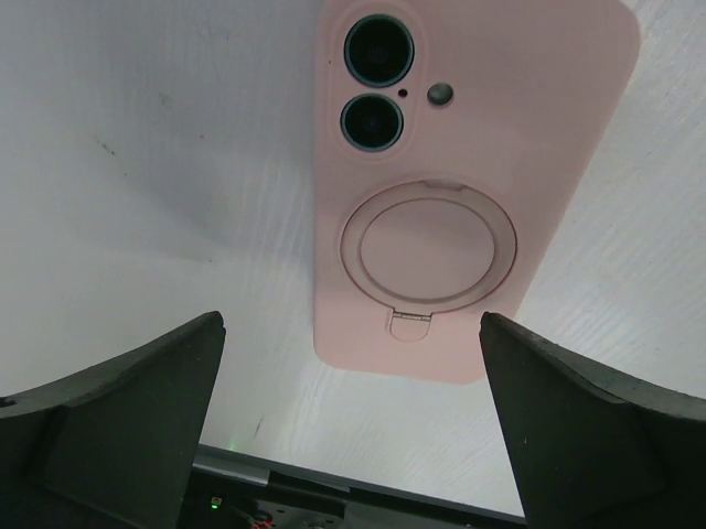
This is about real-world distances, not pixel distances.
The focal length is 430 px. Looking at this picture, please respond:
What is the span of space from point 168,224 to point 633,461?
153 millimetres

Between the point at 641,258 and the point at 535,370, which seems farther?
the point at 641,258

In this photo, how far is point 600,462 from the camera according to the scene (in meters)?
0.08

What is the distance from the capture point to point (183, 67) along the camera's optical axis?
0.12 meters

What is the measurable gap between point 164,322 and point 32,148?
9.0cm

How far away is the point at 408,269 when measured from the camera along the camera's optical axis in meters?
0.15

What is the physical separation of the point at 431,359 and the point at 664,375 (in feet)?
0.33

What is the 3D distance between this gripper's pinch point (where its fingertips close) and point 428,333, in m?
0.04

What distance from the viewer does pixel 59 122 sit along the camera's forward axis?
0.13 m

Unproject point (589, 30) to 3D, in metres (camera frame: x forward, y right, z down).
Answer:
(0.100, 0.055, -0.056)

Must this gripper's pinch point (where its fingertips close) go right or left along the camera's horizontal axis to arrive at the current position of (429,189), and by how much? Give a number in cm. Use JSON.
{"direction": "right", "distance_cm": 2.4}

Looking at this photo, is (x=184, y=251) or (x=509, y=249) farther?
(x=184, y=251)

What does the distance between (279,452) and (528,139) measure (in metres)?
0.25

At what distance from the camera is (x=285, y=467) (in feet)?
1.01

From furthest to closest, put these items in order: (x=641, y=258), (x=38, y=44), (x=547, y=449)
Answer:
1. (x=641, y=258)
2. (x=38, y=44)
3. (x=547, y=449)

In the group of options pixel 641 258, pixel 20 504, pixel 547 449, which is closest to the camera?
pixel 20 504

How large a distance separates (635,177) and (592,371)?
0.07 metres

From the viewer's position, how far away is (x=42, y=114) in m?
0.13

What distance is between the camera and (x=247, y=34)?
0.11 metres

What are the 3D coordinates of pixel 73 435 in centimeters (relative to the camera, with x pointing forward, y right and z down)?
(7.1, -4.7, 2.7)

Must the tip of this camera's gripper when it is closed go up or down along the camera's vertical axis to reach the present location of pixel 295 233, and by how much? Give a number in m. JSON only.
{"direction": "up", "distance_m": 0.031}

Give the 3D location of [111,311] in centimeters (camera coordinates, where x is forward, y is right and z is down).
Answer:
(20.1, -11.4, 1.9)

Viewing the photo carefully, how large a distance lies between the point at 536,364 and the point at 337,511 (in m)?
0.30

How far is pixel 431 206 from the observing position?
5.35 inches

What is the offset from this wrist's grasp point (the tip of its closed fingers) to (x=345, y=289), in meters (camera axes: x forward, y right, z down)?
(0.013, -0.002, -0.010)

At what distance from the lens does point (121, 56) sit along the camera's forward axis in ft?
0.39
